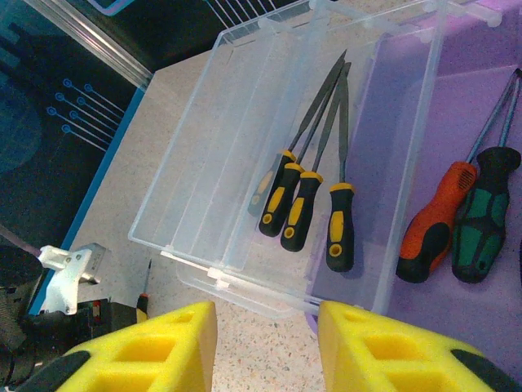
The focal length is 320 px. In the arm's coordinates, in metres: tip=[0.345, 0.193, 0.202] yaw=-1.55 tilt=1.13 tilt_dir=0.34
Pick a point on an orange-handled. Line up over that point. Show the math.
Orange-handled: at (426, 242)
Where the gripper would land: (416, 366)
Gap right in the image ≈ 0.034 m
Gap up in the image ≈ 0.074 m
Image right, in the arm's axes = (cos(yaw), sin(yaw)) = (cos(-1.55), sin(-1.55)) = (0.021, -1.000)
Image up, in the arm's axes = (-sin(yaw), cos(yaw)) = (1.000, 0.021)
Move = gap right × image right + gap up × image up = 0.034 × (0.021, -1.000) + 0.074 × (1.000, 0.021) = (0.075, -0.032) m
Target = tip + move = (0.345, 0.193) + (0.075, -0.032) = (0.420, 0.161) m
Length of the move = √(0.075² + (-0.032)²) = 0.082 m
Lined up before the move (within 0.02 m)? 0.082 ≥ 0.02, so no
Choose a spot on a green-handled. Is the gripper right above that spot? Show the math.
Green-handled: at (479, 234)
Where the gripper would land: (416, 366)
Gap right in the image ≈ 0.065 m
Gap up in the image ≈ 0.072 m
Image right, in the arm's axes = (cos(yaw), sin(yaw)) = (cos(-1.55), sin(-1.55)) = (0.021, -1.000)
Image up, in the arm's axes = (-sin(yaw), cos(yaw)) = (1.000, 0.021)
Move = gap right × image right + gap up × image up = 0.065 × (0.021, -1.000) + 0.072 × (1.000, 0.021) = (0.073, -0.063) m
Target = tip + move = (0.345, 0.193) + (0.073, -0.063) = (0.418, 0.130) m
Length of the move = √(0.073² + (-0.063)²) = 0.096 m
Lined up (within 0.02 m)? 0.096 ≥ 0.02, so no
